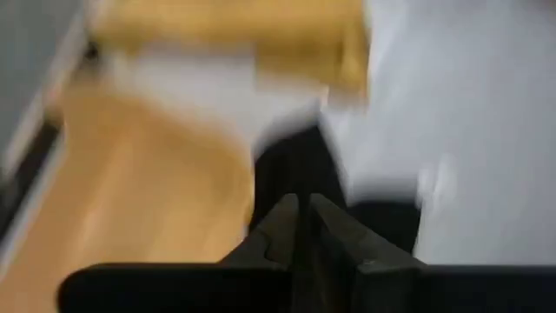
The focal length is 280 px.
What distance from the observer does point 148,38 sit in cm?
32.4

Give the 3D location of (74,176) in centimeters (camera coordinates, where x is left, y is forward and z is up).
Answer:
(24.4, 33.1, -2.1)

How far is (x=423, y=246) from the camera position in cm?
35.1

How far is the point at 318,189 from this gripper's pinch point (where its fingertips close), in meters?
0.222

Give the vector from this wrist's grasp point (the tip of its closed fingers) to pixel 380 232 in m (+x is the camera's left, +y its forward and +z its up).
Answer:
(-0.097, 0.191, -0.059)

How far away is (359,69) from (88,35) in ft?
1.027

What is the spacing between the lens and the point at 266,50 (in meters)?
0.331

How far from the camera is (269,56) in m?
0.332

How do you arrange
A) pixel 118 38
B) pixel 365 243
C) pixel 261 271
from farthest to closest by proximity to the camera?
pixel 118 38 > pixel 365 243 > pixel 261 271

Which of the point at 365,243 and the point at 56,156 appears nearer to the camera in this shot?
the point at 365,243

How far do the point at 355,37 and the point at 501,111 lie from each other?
21.3cm

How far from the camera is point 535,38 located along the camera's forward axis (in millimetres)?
345

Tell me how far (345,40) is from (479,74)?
179 millimetres

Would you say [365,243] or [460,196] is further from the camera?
[460,196]

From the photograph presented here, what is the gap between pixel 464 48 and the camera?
0.343 meters

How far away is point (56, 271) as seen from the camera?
0.332 m

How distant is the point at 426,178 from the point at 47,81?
46.7 cm

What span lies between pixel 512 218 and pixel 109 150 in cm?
50.5

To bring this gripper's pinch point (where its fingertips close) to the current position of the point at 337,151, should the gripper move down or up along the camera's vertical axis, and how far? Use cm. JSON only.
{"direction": "up", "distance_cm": 2.8}

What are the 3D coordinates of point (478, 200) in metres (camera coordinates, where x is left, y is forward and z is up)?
(-0.249, 0.351, -0.052)

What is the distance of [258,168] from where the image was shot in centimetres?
33.4

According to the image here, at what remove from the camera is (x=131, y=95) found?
1.089ft

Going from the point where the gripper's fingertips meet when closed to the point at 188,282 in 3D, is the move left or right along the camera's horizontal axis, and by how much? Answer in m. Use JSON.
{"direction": "left", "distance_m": 0.021}

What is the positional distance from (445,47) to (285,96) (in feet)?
0.676

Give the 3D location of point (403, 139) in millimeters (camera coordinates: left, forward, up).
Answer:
(-152, 345, 24)

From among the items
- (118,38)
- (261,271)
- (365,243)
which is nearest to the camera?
(261,271)
